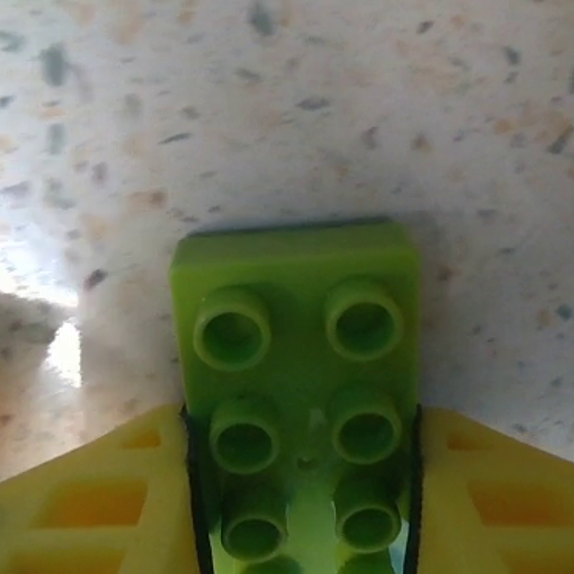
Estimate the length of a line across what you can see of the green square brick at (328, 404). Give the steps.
Actual size: about 3.1 cm
Opposite edges: (189, 411), (416, 401)
Apparent size = sqrt((416 - 189)^2 + (411 - 401)^2) = 227 px
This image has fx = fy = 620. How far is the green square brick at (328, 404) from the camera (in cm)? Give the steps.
Distance from the camera = focal length * actual size / apparent size = 620 * 3.1 / 227 = 8.5 cm
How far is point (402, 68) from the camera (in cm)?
8.1
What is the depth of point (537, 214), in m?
0.090
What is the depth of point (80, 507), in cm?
6.9
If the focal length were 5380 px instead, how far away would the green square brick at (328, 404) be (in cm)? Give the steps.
Distance from the camera = focal length * actual size / apparent size = 5380 * 3.1 / 227 = 73.5 cm
